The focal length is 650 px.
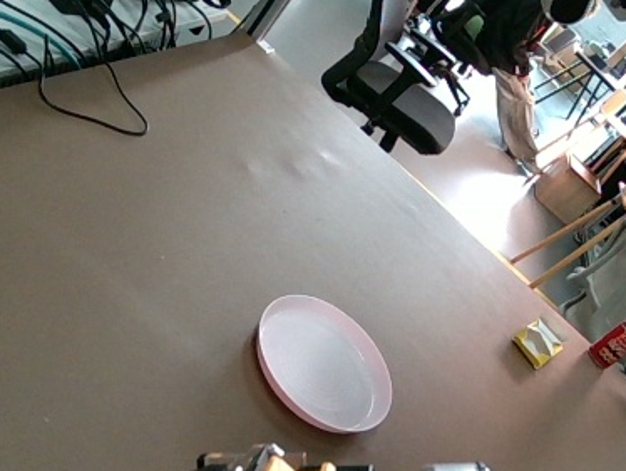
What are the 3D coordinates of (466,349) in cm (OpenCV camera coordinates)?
(24.4, 18.1, 100.7)

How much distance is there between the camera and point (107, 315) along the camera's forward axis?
0.632 meters

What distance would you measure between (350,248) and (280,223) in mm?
134

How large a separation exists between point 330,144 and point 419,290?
0.342 m

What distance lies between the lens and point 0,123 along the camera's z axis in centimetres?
73.2

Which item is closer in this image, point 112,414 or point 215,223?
point 112,414

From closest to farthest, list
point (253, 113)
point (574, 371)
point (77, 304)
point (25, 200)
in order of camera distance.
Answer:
point (77, 304) < point (25, 200) < point (253, 113) < point (574, 371)

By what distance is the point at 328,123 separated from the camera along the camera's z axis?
129.4cm

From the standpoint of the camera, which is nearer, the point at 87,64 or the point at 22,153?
the point at 22,153

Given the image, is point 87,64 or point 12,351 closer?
point 12,351

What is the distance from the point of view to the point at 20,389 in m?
0.530

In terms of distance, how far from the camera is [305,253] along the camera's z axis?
0.917m

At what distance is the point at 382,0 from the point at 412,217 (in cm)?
163.8

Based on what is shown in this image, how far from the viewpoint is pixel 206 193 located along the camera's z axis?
2.866 feet

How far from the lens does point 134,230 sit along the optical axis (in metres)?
0.738

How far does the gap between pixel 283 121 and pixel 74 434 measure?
2.444 feet

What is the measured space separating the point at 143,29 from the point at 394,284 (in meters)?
0.568

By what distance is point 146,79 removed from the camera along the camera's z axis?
978mm

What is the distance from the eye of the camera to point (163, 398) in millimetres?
603

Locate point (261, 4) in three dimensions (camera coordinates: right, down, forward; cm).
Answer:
(-9.5, -44.4, 129.1)

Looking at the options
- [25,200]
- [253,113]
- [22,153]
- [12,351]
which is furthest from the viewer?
[253,113]

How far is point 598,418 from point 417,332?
0.450 m

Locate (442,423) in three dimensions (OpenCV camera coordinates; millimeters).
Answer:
(171, 248, 832)
